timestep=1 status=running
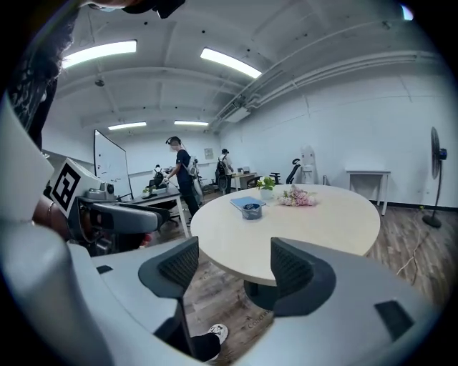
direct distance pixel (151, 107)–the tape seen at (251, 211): 4.59 m
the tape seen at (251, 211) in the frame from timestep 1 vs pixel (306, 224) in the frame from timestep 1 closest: Pixel (306, 224) in the frame from timestep 1
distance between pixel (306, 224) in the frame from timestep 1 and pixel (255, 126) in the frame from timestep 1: 4.04 m
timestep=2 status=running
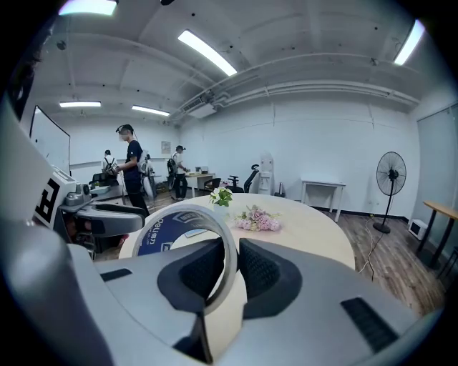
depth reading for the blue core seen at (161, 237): 0.11 m
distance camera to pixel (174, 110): 3.35 m
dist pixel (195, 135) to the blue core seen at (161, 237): 4.91 m
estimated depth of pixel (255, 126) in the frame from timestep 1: 3.61 m
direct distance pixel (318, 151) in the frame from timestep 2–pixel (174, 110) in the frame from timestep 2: 4.82 m
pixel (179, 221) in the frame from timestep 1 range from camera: 2.30 m
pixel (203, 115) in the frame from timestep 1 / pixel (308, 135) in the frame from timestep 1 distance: 3.84 m
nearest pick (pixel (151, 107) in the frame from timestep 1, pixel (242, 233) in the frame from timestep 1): Pixel (242, 233) in the frame from timestep 1
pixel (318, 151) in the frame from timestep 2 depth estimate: 2.06 m
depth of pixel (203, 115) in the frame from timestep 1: 3.92 m
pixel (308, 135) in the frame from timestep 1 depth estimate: 2.29 m
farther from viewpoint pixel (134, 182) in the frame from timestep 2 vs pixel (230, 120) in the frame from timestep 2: Pixel (230, 120) in the frame from timestep 2
